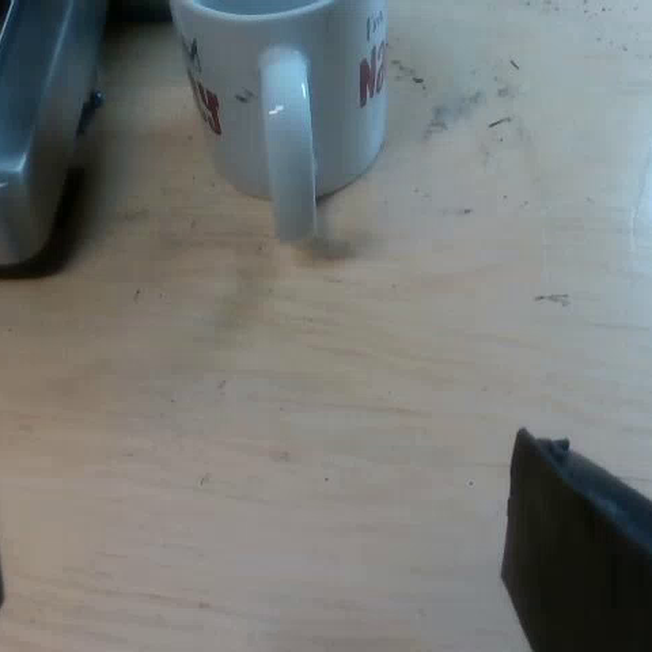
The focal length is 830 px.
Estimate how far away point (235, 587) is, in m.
0.278
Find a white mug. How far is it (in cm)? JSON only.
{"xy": [352, 129], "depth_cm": 33.3}
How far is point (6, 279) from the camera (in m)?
0.360
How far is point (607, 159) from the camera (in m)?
0.345
